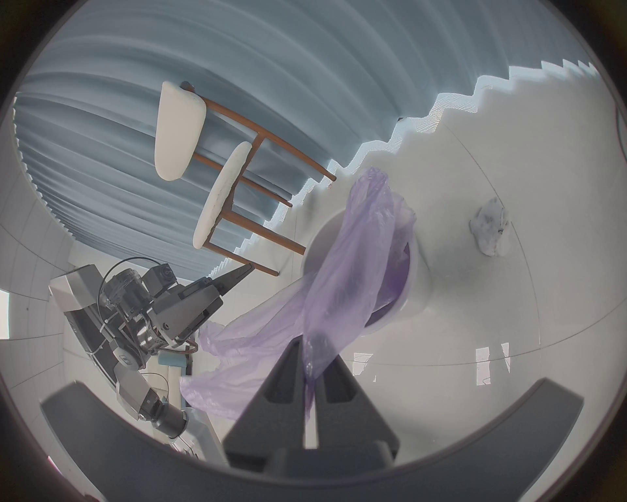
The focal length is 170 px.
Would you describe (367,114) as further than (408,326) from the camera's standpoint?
Yes

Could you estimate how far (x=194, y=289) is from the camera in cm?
19.1

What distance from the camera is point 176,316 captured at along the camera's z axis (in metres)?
0.14

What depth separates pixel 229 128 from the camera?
61.6cm

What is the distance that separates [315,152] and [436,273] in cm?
69.7

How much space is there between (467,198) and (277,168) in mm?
798

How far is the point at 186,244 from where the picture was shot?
4.821ft

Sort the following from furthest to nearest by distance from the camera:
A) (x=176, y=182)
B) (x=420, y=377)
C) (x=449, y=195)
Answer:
(x=176, y=182), (x=449, y=195), (x=420, y=377)

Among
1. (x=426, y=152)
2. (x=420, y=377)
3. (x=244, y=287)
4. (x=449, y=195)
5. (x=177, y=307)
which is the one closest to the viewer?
(x=177, y=307)

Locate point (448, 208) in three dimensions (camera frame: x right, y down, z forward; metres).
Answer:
(0.353, -0.114, 0.365)

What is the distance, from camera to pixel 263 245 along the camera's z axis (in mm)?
1117

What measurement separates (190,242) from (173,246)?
338 millimetres

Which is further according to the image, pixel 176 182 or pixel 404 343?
pixel 176 182

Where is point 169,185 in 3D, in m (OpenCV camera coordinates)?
(-0.827, -0.379, 0.748)

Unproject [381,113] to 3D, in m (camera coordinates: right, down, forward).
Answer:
(0.239, -0.489, 0.475)

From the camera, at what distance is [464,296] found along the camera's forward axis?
0.29 m

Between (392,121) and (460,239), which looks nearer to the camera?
(460,239)

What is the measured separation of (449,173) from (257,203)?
96.2 centimetres

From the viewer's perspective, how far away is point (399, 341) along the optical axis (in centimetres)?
36.8

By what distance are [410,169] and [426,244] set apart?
0.27 m

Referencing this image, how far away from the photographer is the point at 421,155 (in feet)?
1.51

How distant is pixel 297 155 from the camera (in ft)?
2.07

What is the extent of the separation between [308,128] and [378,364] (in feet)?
2.59
